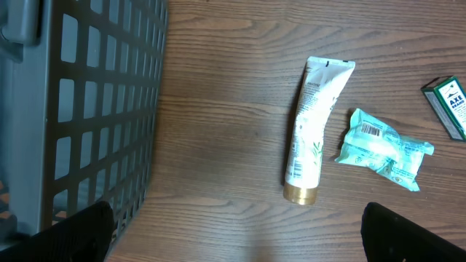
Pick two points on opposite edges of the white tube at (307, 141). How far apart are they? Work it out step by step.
True size ≈ 20.3 cm
Edge pixels: (290, 200), (332, 60)
Size in the image = √((332 - 290)² + (200 - 60)²) = 146 px
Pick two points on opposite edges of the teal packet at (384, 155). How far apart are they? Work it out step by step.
True size ≈ 6.5 cm
Edge pixels: (378, 173), (394, 130)
Size in the image = √((394 - 378)² + (173 - 130)²) = 46 px
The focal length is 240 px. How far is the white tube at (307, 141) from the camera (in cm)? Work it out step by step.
Depth = focal length · true size / size in the image = 240 · 20.3 / 146 = 33.4 cm
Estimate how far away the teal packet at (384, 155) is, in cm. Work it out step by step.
Depth = focal length · true size / size in the image = 240 · 6.5 / 46 = 33.9 cm
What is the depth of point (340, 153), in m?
0.370
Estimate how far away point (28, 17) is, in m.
0.109
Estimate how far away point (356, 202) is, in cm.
38.0
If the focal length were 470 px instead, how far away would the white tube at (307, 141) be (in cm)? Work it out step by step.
Depth = focal length · true size / size in the image = 470 · 20.3 / 146 = 65.3 cm
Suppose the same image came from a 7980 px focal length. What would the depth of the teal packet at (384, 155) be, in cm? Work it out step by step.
Depth = focal length · true size / size in the image = 7980 · 6.5 / 46 = 1127.6 cm
